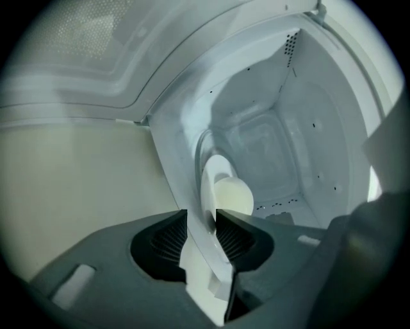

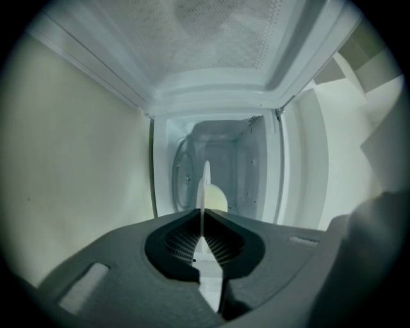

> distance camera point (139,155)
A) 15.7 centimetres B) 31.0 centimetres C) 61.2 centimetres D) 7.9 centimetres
A
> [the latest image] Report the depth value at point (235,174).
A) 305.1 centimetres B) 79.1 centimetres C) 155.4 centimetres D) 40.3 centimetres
D
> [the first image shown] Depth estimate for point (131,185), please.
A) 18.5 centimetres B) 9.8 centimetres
B
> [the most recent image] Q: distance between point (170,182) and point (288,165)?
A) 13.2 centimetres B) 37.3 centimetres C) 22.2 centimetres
C
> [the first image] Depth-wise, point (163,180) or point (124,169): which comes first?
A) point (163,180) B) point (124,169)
B
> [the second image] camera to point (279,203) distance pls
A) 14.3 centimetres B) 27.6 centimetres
A
